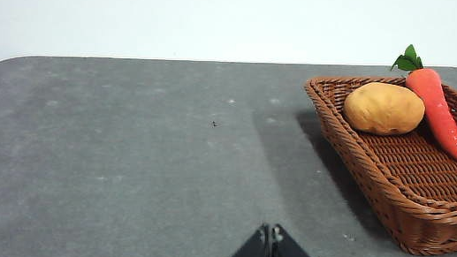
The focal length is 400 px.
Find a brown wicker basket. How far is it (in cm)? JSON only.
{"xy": [439, 205], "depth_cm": 27.6}
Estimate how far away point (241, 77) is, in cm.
67.7
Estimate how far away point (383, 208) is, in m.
0.331
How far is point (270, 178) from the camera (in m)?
0.408
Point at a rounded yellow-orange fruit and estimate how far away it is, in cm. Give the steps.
Location: (379, 108)
Edge pixels: (345, 101), (422, 116)
Span in pixels = sqrt((422 - 345)^2 + (116 - 101)^2) = 78 px
True span ≈ 9.1 cm
Distance = focal length * true span / span in pixels = 400 * 9.1 / 78 = 46.7 cm
